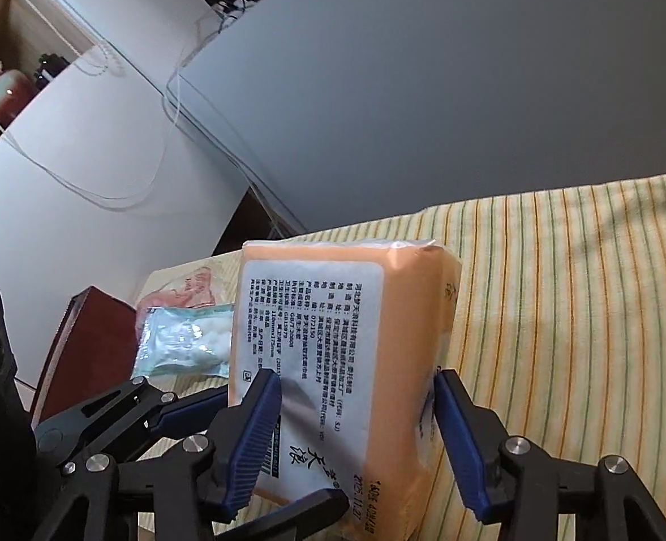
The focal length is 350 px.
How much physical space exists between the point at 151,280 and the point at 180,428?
45.9cm

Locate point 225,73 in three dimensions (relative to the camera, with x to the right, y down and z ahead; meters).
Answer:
(-0.207, -0.371, 0.560)

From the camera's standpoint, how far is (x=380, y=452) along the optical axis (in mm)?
104

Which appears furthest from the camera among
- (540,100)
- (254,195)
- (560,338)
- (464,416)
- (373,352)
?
(254,195)

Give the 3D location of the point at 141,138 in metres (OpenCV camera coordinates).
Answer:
(-0.395, -0.272, 0.598)

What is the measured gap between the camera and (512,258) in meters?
0.183

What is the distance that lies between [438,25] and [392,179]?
1.109ft

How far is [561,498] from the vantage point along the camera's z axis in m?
0.057

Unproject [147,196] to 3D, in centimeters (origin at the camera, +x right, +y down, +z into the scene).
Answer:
(-37.3, -15.1, 61.9)

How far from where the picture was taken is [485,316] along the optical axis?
0.176 meters

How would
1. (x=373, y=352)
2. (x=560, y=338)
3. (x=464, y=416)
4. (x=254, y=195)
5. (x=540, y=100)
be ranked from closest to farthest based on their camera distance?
(x=464, y=416) < (x=373, y=352) < (x=560, y=338) < (x=540, y=100) < (x=254, y=195)

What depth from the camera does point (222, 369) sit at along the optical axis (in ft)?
0.892

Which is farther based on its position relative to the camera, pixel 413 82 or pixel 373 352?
pixel 413 82

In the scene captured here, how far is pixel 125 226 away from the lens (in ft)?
1.901

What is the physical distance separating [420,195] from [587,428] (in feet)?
2.051

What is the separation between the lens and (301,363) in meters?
0.124

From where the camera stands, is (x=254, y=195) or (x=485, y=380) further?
(x=254, y=195)

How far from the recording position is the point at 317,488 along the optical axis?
0.377 feet

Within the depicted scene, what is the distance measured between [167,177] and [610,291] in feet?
2.430

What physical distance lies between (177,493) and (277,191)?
2.677 ft

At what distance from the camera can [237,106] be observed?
62.5 centimetres

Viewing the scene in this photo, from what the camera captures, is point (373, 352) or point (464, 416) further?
point (373, 352)

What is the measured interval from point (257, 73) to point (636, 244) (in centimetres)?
61.2
